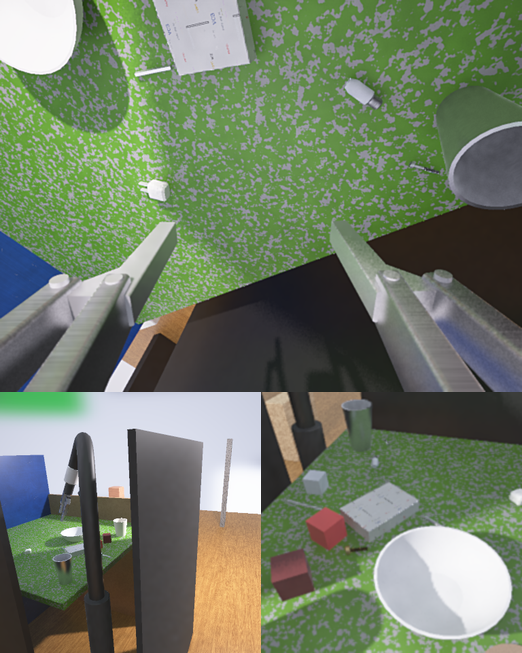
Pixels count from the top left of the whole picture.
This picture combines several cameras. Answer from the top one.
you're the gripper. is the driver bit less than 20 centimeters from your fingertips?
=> Nope.
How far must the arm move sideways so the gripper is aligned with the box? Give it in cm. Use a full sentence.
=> The side offset from the fingertips to the box works out to 4.5 centimeters left.
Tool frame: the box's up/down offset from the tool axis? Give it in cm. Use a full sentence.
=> In the gripper's frame, the box sits relative to its pointing line, up or down, at 11.6 centimeters up.
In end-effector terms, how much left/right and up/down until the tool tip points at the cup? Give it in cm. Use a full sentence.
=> The gripper is lined up with the cup once it moves 21.4 centimeters right and 0.5 centimeters up.
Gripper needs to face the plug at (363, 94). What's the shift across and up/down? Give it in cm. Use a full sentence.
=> For a straight-on approach to the plug at (363, 94), shift the end effector 11.1 centimeters right and 6.1 centimeters up.
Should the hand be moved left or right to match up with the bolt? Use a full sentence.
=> The side of the gripper that the bolt is on is the right.
